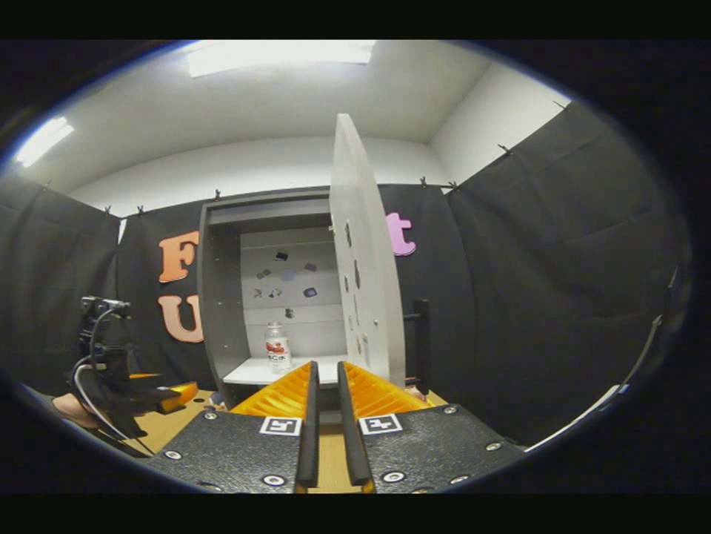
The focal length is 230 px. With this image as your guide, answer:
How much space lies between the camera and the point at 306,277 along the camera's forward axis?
0.907 meters

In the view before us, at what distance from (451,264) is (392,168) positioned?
760 mm

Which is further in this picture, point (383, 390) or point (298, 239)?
point (298, 239)

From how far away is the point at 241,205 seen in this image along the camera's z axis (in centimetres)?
59.7

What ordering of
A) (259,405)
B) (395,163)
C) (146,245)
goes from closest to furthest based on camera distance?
(259,405)
(146,245)
(395,163)

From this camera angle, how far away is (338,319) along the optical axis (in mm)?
906

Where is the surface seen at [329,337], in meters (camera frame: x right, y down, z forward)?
(-0.103, 0.328, 0.879)

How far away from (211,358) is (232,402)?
0.174m

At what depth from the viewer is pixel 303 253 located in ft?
3.020

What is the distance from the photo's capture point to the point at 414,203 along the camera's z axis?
43.53 inches

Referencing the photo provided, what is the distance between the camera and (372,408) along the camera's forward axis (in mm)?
81

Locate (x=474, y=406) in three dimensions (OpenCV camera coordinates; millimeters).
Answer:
(746, 862, 866)

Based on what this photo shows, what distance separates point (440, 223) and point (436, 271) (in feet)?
0.948

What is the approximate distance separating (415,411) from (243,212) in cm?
69.0

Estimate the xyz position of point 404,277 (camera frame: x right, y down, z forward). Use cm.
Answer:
(22.3, 4.8, 100.8)

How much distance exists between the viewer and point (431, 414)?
0.212 ft

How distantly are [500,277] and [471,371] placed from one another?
0.590 metres

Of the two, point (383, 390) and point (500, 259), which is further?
point (500, 259)

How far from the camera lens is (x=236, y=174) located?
41.81 inches

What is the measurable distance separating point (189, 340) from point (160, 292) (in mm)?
305

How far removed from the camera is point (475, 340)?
100.2cm

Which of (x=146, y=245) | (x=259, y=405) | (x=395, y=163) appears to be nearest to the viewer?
(x=259, y=405)

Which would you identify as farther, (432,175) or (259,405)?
(432,175)
